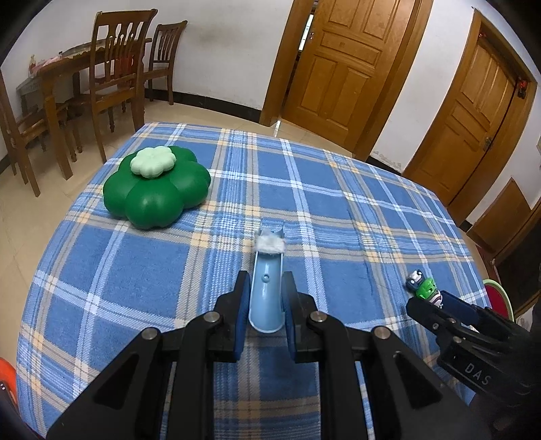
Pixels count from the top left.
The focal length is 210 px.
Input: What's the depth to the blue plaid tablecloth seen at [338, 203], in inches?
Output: About 8.5 in.
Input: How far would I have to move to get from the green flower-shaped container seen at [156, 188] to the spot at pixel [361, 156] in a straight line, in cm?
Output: Just about 177.7 cm.
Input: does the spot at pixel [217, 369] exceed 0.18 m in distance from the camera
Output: no
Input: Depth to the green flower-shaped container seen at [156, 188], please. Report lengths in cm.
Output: Maybe 13.5 cm.
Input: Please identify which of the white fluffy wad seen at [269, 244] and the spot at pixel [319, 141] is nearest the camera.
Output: The white fluffy wad seen at [269, 244] is in front.
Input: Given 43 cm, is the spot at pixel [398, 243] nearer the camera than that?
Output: yes
